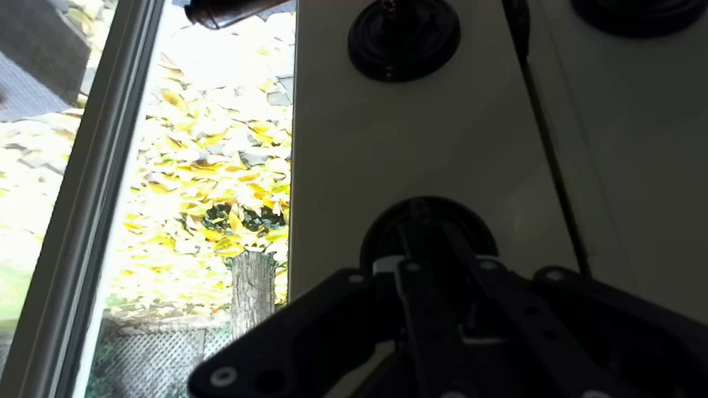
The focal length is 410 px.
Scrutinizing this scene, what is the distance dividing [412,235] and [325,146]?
4.09 inches

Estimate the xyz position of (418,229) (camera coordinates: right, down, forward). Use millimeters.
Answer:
(24, 11, 161)

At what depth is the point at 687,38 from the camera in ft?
0.694

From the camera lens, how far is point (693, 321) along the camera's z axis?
0.328ft

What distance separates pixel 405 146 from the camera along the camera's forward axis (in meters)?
0.224

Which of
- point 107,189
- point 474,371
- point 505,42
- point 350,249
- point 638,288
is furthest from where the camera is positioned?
point 107,189

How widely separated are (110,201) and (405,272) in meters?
0.244

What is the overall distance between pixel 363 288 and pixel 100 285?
221mm

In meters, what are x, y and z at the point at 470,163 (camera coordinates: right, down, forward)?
(0.058, -0.020, 0.209)

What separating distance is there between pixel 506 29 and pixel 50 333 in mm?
315

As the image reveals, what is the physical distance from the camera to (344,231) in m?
0.212

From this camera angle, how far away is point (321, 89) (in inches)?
10.14

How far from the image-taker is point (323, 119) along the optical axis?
0.811ft

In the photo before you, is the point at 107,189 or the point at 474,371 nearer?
the point at 474,371

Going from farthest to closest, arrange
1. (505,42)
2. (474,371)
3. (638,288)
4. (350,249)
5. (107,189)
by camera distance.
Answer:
(107,189), (505,42), (350,249), (638,288), (474,371)

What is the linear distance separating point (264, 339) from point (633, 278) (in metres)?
0.154

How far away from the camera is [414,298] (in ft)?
0.339

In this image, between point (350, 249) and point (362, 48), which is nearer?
point (350, 249)

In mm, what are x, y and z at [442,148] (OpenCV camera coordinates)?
(46, -28, 217)

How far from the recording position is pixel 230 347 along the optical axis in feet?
0.303

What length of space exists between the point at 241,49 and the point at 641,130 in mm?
1920

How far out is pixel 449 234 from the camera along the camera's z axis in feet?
0.504

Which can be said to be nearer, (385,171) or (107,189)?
(385,171)
